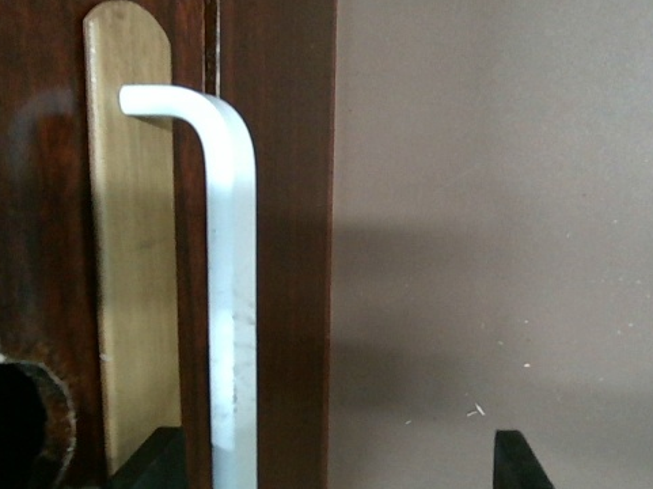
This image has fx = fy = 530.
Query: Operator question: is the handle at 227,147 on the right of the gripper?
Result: No
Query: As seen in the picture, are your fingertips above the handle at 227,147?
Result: No
